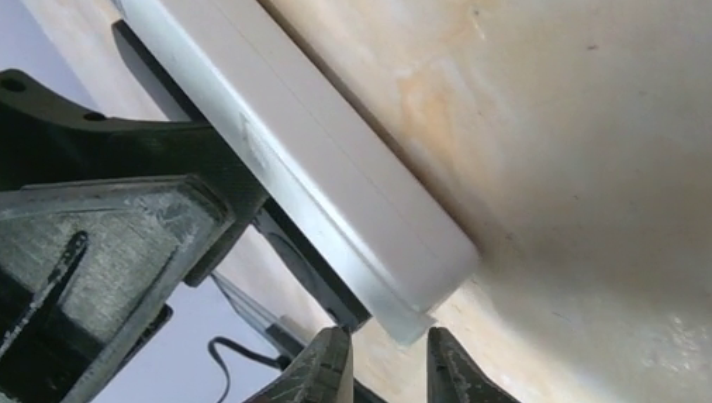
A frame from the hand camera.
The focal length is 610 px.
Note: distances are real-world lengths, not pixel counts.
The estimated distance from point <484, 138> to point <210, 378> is seventy centimetres.
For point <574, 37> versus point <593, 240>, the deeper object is point <593, 240>.
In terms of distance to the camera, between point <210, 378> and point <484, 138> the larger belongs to point <210, 378>.
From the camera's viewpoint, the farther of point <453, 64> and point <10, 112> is point <10, 112>.
